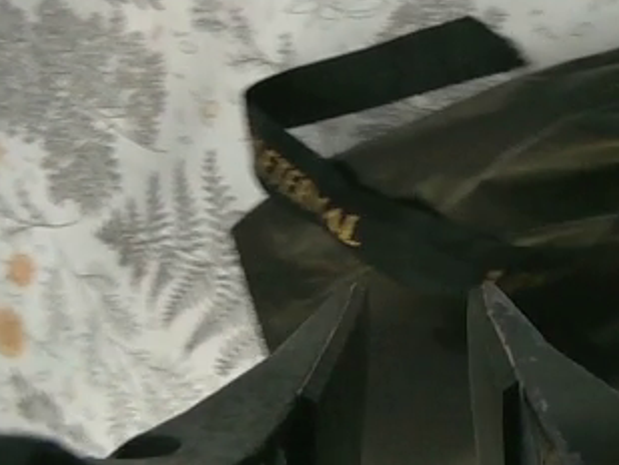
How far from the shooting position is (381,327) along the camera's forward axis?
26.3cm

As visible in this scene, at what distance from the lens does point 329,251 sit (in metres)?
0.28

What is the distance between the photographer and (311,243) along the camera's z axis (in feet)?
0.93

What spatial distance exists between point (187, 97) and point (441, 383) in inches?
8.01

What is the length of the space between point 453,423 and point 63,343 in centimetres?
27.6

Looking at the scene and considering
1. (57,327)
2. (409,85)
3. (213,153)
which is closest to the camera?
(409,85)

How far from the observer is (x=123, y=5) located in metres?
0.40

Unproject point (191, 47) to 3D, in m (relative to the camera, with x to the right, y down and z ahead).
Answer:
(-0.054, -0.087, 0.375)

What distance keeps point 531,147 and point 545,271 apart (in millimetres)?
35

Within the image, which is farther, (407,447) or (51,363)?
(51,363)

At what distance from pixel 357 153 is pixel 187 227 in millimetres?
142

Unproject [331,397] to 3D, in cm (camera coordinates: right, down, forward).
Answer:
(0.3, 2.0, 9.9)

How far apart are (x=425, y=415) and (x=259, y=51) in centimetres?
18.7

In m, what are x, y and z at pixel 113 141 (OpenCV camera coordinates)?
(-0.097, -0.046, 0.409)

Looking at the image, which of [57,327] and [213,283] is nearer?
[213,283]

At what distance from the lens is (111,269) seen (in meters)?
0.42

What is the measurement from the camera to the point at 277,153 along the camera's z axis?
293mm

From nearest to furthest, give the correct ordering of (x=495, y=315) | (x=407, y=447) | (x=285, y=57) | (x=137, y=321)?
(x=495, y=315)
(x=407, y=447)
(x=285, y=57)
(x=137, y=321)

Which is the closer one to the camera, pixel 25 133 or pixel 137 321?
pixel 137 321

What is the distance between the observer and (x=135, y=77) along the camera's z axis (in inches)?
15.62

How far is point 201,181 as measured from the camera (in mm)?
379

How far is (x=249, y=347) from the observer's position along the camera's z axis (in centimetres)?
37.1

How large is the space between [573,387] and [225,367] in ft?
0.99
